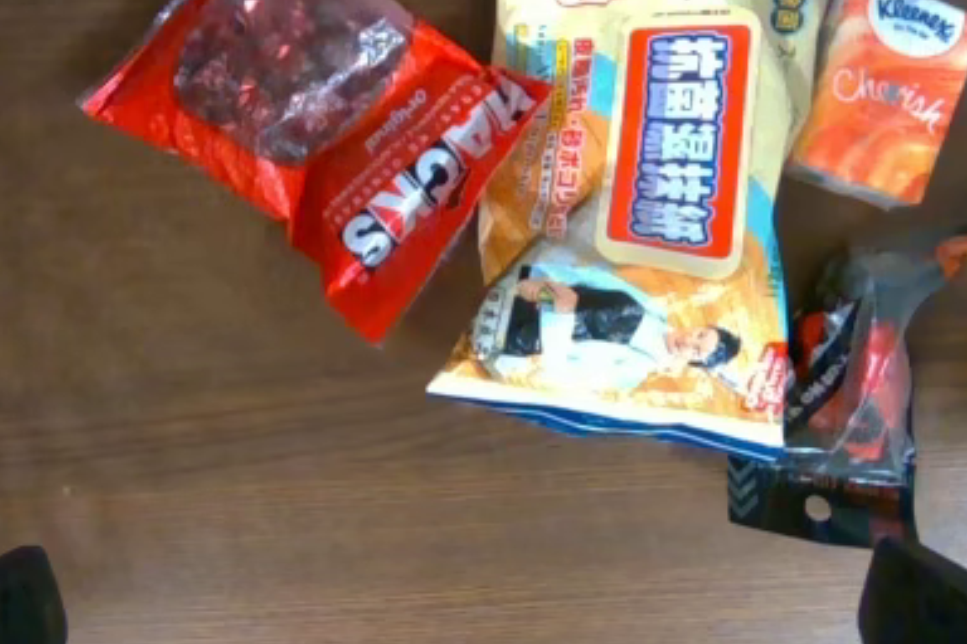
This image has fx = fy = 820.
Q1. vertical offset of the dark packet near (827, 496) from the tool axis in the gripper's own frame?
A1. 0.137 m down.

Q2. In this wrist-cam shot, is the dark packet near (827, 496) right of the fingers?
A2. Yes.

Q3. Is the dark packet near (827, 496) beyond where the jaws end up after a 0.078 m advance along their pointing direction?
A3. Yes.

